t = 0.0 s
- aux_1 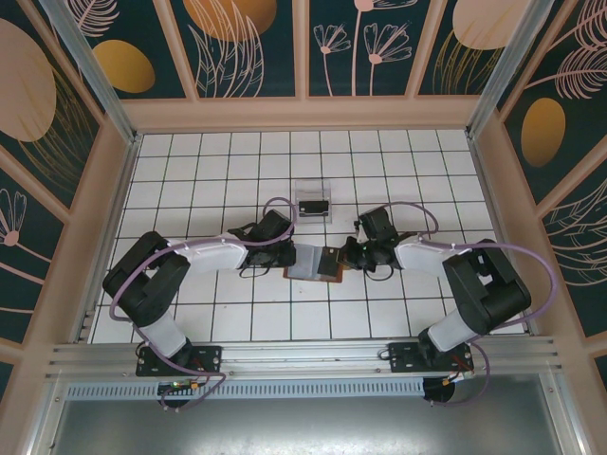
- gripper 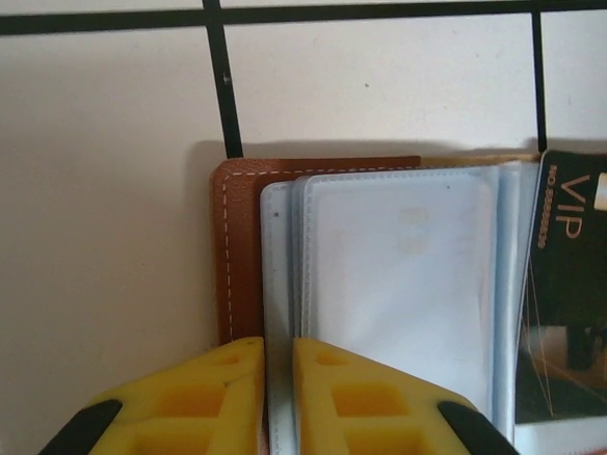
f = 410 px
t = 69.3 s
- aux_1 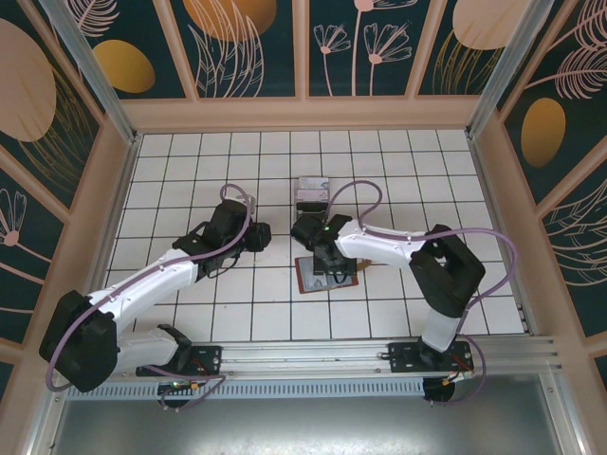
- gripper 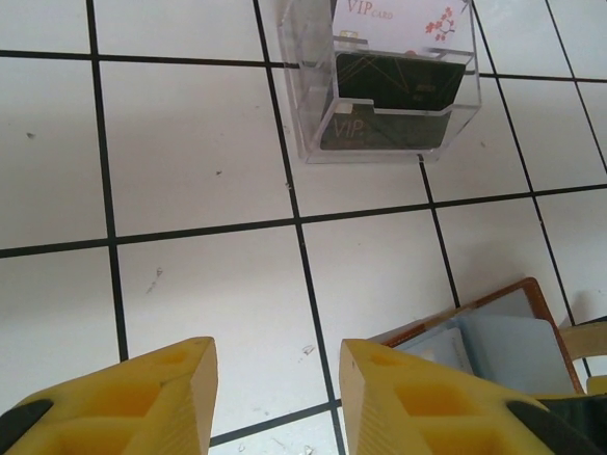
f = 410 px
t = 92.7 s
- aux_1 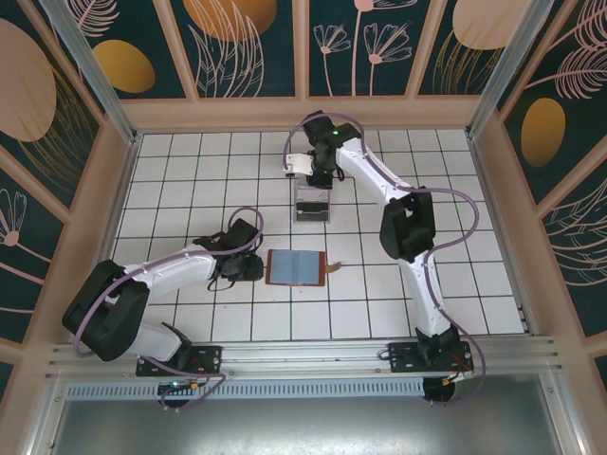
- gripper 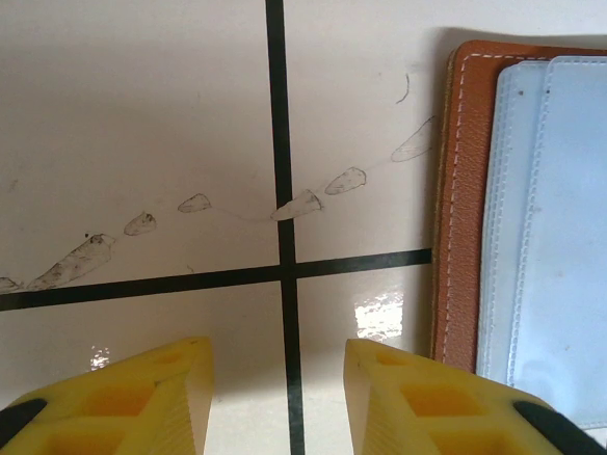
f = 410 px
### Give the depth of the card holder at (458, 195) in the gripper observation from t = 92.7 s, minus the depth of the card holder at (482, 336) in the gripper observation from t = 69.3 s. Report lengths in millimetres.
-156 mm

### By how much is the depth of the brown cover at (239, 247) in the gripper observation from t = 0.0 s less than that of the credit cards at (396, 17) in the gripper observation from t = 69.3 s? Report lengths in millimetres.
140 mm

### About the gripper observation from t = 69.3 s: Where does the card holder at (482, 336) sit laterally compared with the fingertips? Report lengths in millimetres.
129 mm right

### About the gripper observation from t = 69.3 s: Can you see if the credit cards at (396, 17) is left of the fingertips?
No

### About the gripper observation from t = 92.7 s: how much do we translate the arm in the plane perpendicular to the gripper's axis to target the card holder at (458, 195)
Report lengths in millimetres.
44 mm right, 31 mm up

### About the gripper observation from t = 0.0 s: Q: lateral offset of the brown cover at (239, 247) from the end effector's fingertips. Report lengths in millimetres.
9 mm left

